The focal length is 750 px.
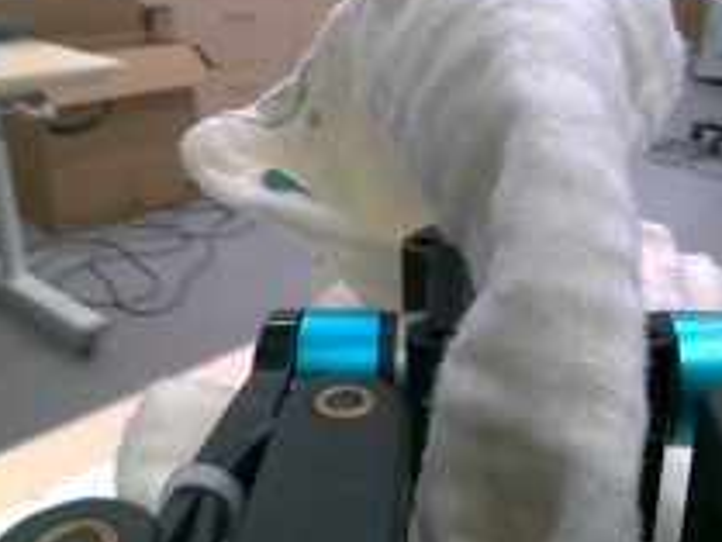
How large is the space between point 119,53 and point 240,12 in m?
0.730

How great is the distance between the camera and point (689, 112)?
3.758m

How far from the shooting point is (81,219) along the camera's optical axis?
7.710 ft

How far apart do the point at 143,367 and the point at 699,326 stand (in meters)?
1.687

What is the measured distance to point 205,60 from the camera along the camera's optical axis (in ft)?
8.341

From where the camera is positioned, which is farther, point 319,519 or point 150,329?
point 150,329

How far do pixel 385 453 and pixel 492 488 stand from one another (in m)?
0.011

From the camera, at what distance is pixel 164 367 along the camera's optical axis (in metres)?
1.683

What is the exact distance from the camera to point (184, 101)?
247.3 centimetres

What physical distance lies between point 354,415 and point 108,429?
16.93 inches

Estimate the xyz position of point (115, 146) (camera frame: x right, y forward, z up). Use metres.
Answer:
(-0.738, 2.352, 0.380)

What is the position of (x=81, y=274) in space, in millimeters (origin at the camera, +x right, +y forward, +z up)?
(-742, 2090, -8)

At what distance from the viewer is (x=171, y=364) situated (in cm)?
170.2

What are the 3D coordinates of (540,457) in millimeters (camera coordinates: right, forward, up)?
(16, 67, -17)

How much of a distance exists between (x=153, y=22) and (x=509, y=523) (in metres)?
2.799

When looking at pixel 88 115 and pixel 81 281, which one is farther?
pixel 88 115

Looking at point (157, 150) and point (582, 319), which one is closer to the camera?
point (582, 319)

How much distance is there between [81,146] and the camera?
227.8cm

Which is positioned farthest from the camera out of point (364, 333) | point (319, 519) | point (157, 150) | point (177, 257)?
point (157, 150)

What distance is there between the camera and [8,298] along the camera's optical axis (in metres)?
1.899

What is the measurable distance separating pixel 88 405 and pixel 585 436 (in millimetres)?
1618

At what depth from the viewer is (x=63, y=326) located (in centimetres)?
175.1

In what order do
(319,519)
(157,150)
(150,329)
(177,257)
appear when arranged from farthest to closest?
(157,150) > (177,257) > (150,329) > (319,519)
